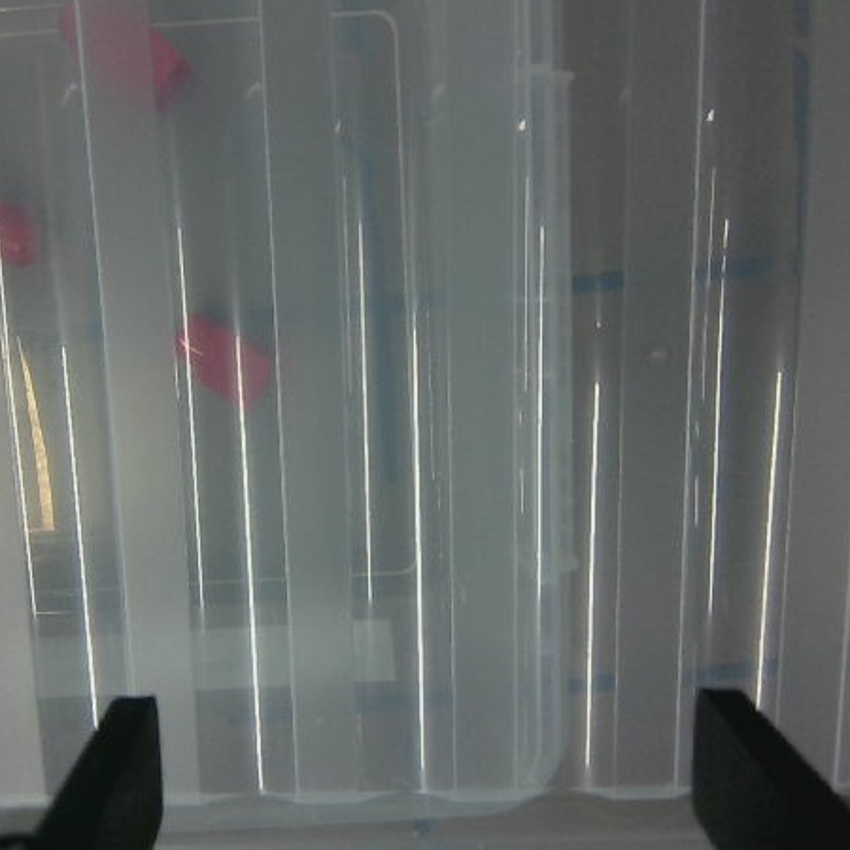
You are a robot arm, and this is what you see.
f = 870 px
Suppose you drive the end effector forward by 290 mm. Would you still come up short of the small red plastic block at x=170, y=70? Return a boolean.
False
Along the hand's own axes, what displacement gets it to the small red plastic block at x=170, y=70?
77 mm left; 157 mm up; 155 mm forward.
